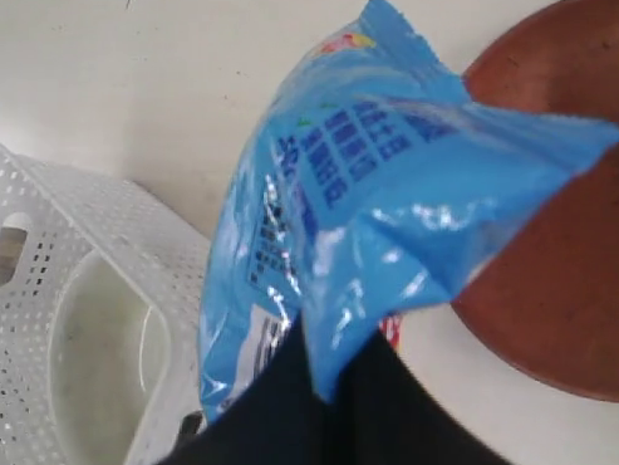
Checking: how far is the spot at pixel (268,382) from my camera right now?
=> ~9.0 cm.
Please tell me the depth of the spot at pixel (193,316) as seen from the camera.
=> ~26.6 cm.
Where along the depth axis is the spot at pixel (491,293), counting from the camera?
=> ~24.7 cm.
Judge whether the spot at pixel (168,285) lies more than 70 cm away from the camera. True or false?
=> False.
